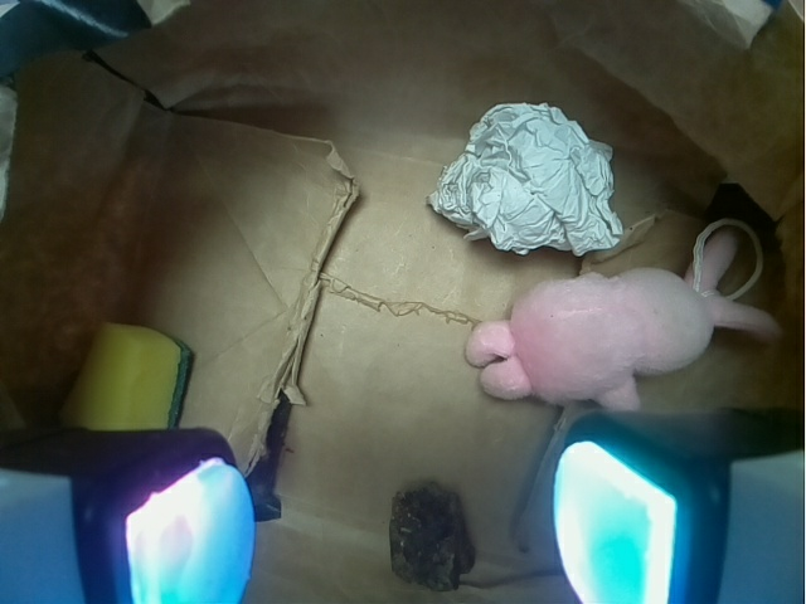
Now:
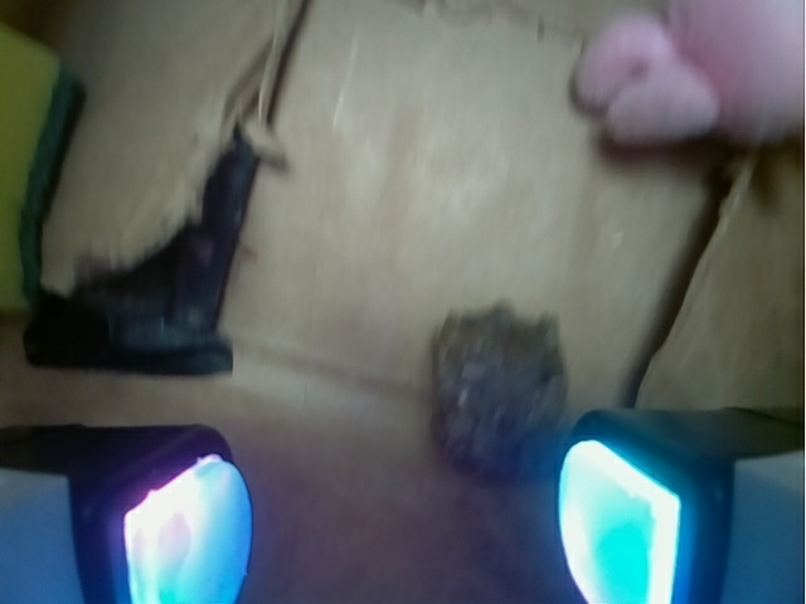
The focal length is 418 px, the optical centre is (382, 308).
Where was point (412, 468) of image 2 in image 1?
[387, 575]
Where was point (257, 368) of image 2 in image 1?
[295, 515]
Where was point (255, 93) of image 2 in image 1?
[289, 370]
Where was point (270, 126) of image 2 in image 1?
[298, 385]
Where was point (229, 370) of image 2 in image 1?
[279, 517]
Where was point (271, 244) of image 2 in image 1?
[301, 445]
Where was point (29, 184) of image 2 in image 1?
[167, 419]
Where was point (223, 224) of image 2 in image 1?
[274, 439]
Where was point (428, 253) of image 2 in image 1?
[389, 449]
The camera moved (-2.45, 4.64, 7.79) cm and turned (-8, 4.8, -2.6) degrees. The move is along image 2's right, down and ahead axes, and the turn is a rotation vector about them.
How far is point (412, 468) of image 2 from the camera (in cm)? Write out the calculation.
In image 1: (387, 575)
Lens distortion: too large to triangulate
Estimated depth ≈ 10.3 cm
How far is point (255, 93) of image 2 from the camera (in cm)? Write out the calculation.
In image 1: (289, 370)
Lens distortion: small
With the camera's turn undone = (289, 370) rotated by (8, -4.8, 2.6) degrees = (251, 307)
Disparity in y = 307 - 93 = 214 px
Pixels from centre = 307 - 308 = -1 px
Depth = (focal length × move down - pixels from centre × move ahead) / disparity = (418 × 4.64 - (-1) × 7.79) / 214 = (1939.52 - (-7.79)) / 214 = 1947.31 / 214 = 9.1 cm
